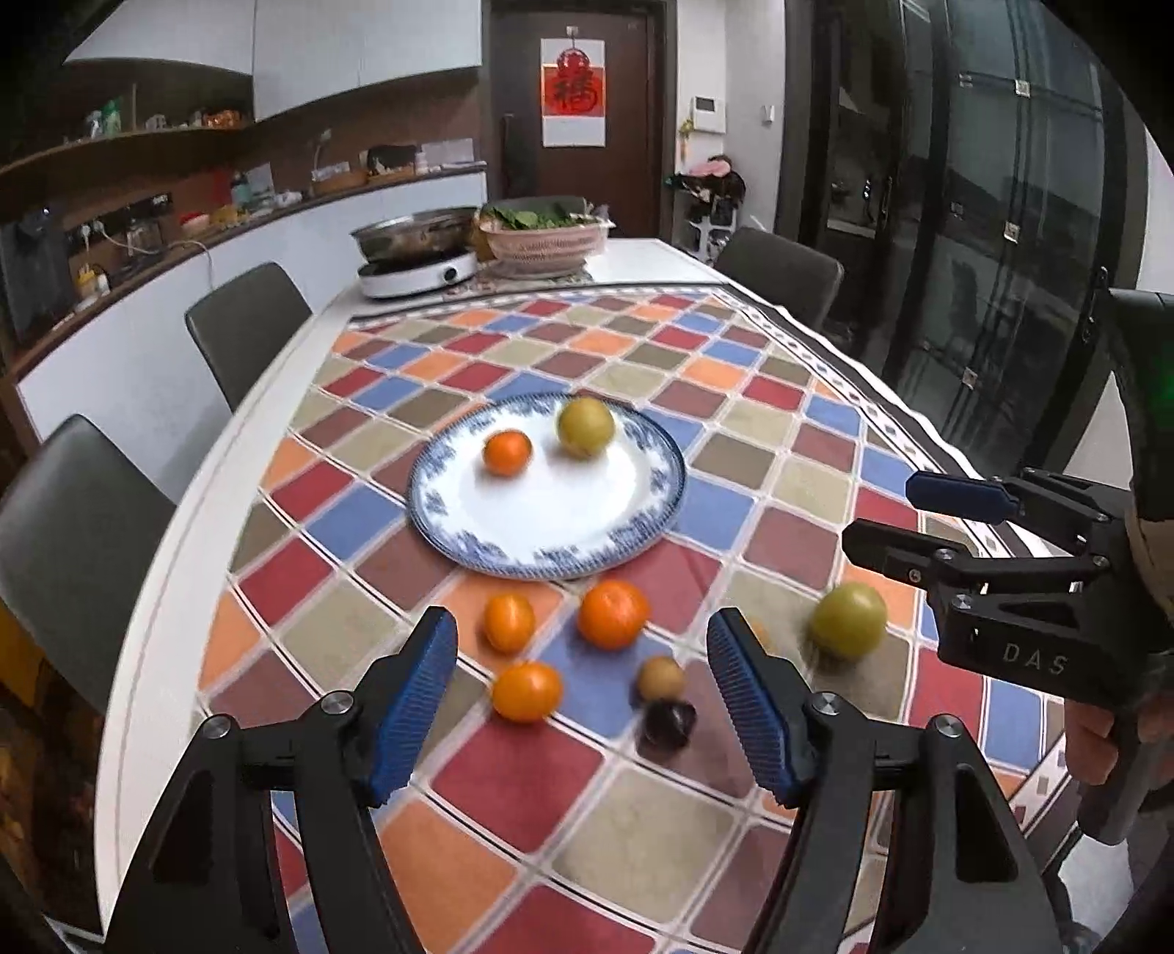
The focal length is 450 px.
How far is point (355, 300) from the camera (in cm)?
78.1
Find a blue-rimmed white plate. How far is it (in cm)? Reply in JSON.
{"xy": [569, 518], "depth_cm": 32.2}
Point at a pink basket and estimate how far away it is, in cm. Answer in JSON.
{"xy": [527, 249], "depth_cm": 72.5}
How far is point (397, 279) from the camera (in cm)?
70.3
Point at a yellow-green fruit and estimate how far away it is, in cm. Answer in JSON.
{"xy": [850, 617], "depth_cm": 21.6}
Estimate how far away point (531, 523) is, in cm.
32.0
